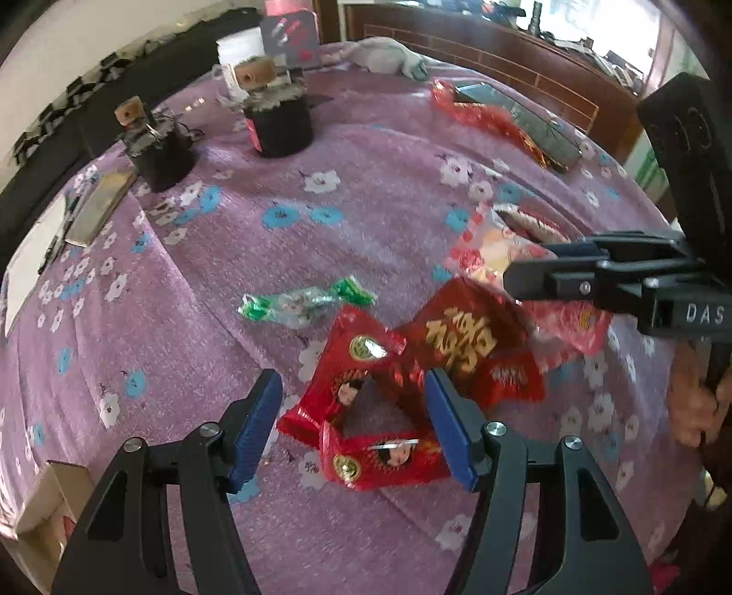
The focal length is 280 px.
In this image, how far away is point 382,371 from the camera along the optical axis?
12.2cm

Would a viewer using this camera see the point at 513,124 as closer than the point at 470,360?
No

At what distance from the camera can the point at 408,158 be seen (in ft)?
0.682

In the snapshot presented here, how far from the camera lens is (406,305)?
15.4cm

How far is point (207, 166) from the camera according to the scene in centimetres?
22.6

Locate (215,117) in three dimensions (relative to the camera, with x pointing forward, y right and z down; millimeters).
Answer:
(273, -174, -232)

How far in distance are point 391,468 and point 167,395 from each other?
0.428 feet

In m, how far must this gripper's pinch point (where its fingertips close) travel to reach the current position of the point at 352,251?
0.076

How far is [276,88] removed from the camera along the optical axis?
0.616 ft

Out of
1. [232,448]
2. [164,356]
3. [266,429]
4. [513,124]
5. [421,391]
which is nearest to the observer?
[232,448]

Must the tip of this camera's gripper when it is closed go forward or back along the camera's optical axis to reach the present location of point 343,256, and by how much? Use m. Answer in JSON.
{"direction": "forward", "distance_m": 0.039}

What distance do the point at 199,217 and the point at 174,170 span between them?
0.087 m

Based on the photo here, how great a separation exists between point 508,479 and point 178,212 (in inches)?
10.52

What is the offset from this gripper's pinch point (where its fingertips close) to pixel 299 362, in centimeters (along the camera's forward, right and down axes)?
(1.3, -2.8, -0.3)

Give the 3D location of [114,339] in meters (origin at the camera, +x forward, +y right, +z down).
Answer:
(0.150, -0.173, 0.028)

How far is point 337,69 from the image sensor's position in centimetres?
30.7

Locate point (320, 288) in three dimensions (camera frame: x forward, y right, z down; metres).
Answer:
(0.145, -0.016, -0.006)

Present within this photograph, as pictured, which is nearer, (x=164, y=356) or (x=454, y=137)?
(x=164, y=356)

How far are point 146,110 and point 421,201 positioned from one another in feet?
0.983

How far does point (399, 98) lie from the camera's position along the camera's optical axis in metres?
0.250

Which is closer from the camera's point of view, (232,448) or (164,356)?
(232,448)

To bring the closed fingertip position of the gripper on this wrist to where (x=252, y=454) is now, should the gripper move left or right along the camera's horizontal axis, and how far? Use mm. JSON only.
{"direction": "left", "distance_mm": 32}

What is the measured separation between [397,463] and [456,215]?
6.29 inches

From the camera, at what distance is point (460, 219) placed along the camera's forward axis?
0.181 meters

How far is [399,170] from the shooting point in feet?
0.669

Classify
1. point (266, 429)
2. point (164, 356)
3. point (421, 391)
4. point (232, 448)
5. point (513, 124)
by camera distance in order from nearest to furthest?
point (232, 448), point (266, 429), point (421, 391), point (164, 356), point (513, 124)

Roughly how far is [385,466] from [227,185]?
0.731 feet
